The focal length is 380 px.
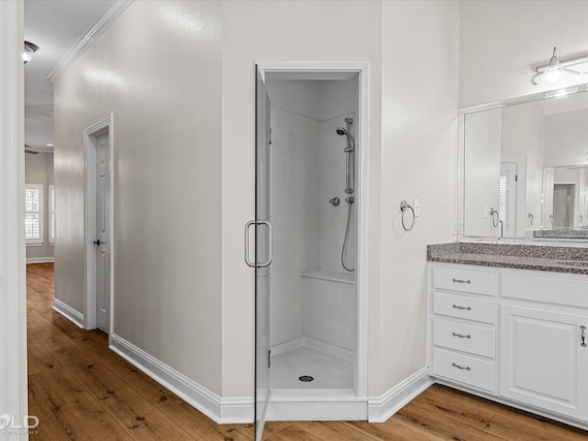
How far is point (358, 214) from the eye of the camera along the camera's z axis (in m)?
2.35

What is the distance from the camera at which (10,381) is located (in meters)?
1.61

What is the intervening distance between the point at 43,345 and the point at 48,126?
5.44 m

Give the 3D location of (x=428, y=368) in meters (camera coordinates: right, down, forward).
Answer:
(0.97, 1.07, 2.77)

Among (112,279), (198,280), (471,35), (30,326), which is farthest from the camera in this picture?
(30,326)

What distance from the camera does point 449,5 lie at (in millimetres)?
2929

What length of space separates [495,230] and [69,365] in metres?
3.60

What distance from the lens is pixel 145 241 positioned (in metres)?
3.10

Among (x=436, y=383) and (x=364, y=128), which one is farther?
(x=436, y=383)

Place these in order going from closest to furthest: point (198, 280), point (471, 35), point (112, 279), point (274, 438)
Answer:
point (274, 438), point (198, 280), point (471, 35), point (112, 279)

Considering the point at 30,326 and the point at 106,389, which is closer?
the point at 106,389

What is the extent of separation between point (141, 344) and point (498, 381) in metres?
2.65

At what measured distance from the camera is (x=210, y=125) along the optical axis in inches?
94.2

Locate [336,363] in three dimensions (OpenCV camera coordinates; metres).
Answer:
(0.35, 1.18, 3.17)

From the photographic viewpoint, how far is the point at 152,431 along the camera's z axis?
7.30ft

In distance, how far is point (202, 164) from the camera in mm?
2478

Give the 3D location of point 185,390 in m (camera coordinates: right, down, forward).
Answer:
(-0.73, 1.15, 2.61)

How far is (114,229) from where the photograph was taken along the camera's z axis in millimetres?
3560

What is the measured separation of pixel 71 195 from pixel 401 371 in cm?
417

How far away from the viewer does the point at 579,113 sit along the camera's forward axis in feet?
8.58

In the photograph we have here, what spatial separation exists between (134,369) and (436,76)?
128 inches

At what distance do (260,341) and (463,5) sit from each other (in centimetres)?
297

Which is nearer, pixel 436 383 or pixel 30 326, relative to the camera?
pixel 436 383
